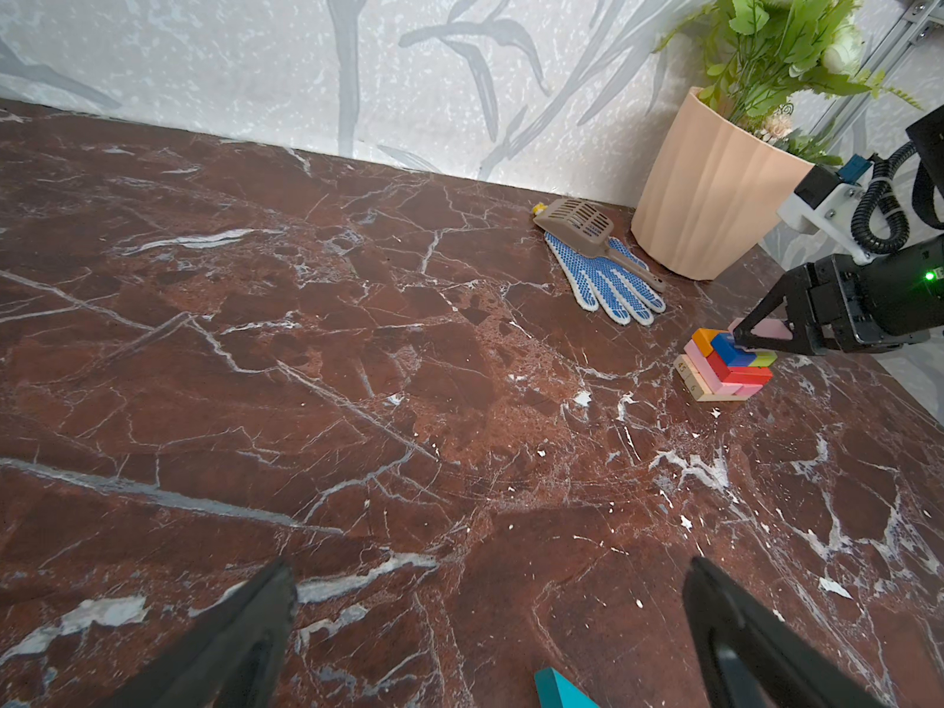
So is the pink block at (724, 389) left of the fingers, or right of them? Right.
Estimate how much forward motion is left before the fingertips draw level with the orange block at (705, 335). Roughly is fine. Approx. 32cm.
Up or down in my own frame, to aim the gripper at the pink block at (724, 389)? Down.
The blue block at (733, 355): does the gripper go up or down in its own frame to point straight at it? Down.
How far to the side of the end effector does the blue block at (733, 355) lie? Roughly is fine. Right 25cm.
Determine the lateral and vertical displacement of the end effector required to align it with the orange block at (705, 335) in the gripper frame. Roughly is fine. Right 24cm, down 9cm.
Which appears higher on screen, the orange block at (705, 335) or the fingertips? The orange block at (705, 335).
